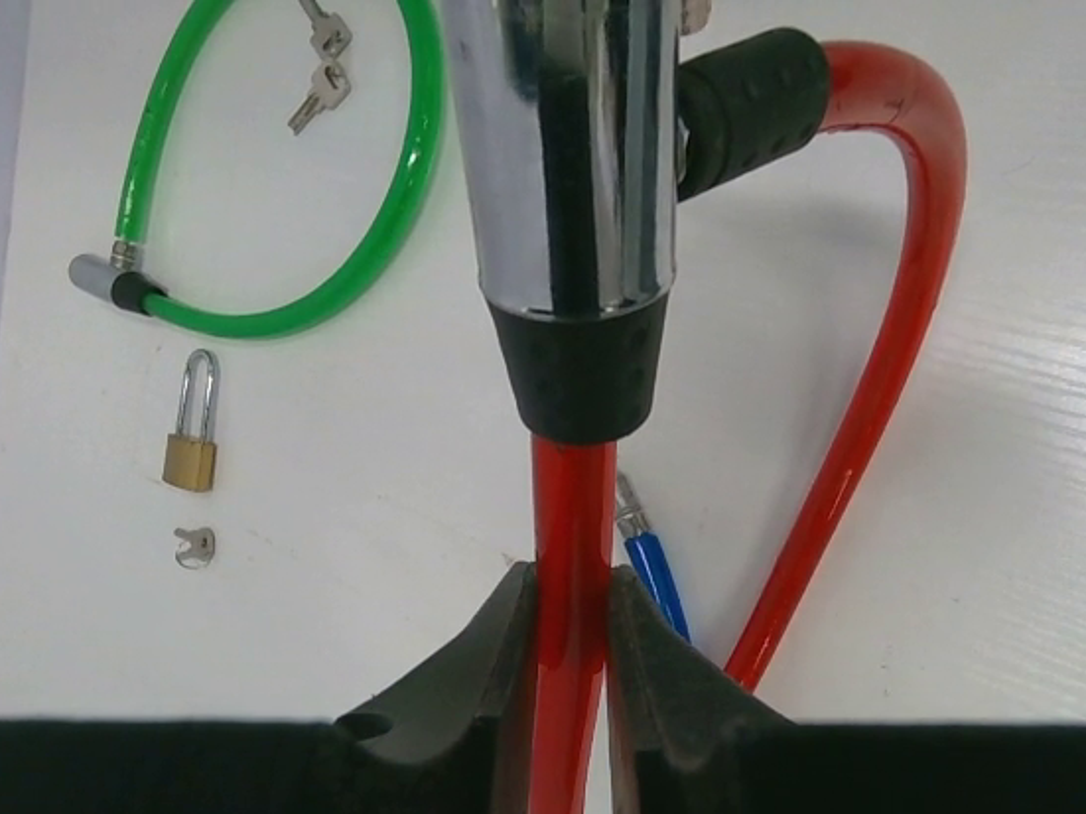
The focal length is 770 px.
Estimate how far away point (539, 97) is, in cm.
7.5
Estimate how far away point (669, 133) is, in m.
0.082
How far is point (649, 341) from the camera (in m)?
0.098
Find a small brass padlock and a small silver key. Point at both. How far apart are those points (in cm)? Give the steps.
Small brass padlock: at (188, 454), depth ≈ 39.7 cm
Small silver key: at (330, 87), depth ≈ 34.3 cm
Difference across the image ≈ 18.8 cm
Depth difference = 39.7 - 34.3 = 5.4 cm
Total distance = sqrt(difference across the image^2 + depth difference^2) = sqrt(18.8^2 + 5.4^2) = 19.6 cm
